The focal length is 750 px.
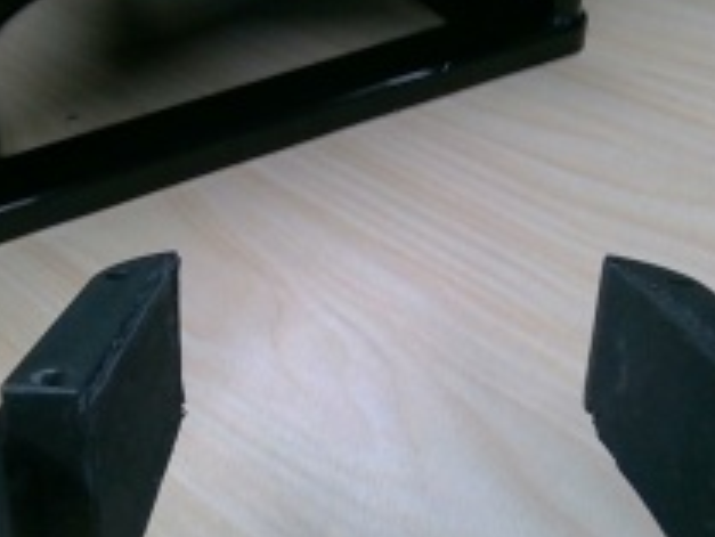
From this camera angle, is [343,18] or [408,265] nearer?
[408,265]

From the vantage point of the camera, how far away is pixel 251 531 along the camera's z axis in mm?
163

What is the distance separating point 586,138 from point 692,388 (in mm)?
193

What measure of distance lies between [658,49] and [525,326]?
0.522 feet

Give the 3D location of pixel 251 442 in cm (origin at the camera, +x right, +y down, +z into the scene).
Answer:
(-2.6, 4.2, 17.8)

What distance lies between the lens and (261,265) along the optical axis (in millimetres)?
221

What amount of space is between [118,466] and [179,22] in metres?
0.292

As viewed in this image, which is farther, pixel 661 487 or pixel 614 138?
pixel 614 138

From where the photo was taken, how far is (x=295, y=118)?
258 mm

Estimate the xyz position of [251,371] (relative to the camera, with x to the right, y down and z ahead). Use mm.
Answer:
(-28, 27, 194)

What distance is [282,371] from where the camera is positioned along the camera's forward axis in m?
0.193

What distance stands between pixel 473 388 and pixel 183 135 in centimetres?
13.2

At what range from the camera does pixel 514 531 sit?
0.532 feet

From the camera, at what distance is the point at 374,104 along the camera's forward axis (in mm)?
268

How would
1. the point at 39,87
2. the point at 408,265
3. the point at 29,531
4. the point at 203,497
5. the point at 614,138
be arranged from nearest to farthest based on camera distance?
the point at 29,531 < the point at 203,497 < the point at 408,265 < the point at 614,138 < the point at 39,87

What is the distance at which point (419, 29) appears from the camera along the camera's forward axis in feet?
1.031

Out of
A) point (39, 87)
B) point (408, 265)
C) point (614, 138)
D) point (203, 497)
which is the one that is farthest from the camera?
point (39, 87)

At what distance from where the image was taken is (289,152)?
259mm

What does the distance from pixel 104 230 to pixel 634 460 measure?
0.608 feet

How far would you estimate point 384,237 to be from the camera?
227 millimetres

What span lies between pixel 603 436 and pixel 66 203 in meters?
0.189

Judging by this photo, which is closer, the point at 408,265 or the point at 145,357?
the point at 145,357

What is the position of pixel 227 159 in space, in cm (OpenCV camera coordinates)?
(-4.5, -3.8, 25.2)
